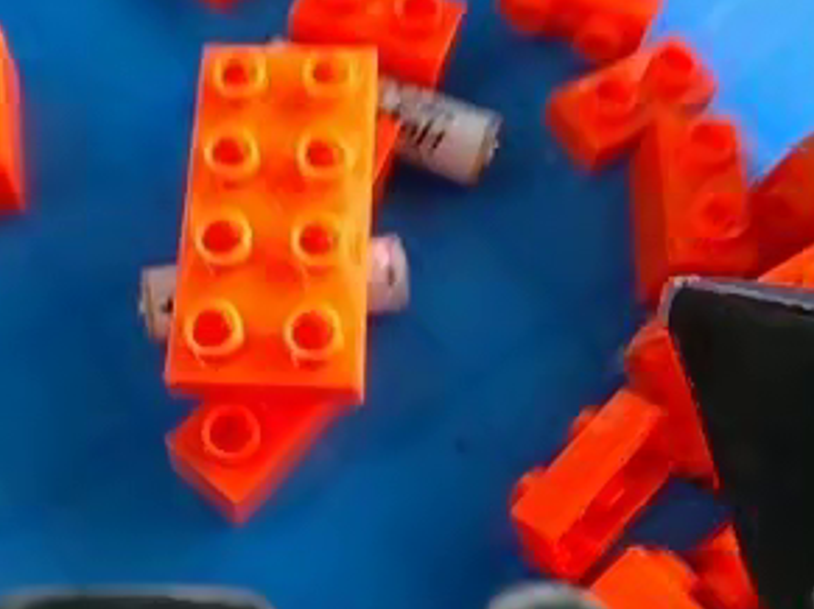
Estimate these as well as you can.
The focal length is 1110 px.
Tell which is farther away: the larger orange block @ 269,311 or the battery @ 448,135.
The battery.
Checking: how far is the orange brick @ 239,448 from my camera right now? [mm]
176 millimeters.
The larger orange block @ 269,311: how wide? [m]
0.029 meters.
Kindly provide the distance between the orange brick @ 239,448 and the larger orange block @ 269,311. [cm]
2.3 centimeters.
